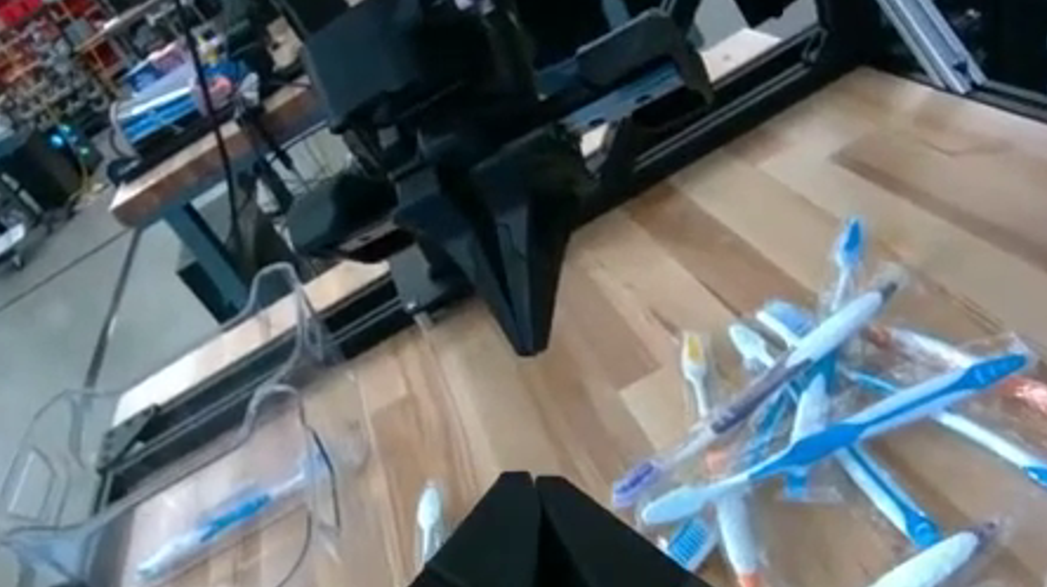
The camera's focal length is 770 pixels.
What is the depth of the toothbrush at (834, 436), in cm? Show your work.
True size ≈ 19.0 cm
Opposite edges: (641, 517), (1026, 356)
Size in pixels = √((1026 − 641)² + (517 − 356)²) = 417 px
Depth = focal length × true size / size in pixels = 770 × 19.0 / 417 = 35.1 cm
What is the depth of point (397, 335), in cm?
65.6
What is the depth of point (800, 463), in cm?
35.8
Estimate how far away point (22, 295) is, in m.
4.765
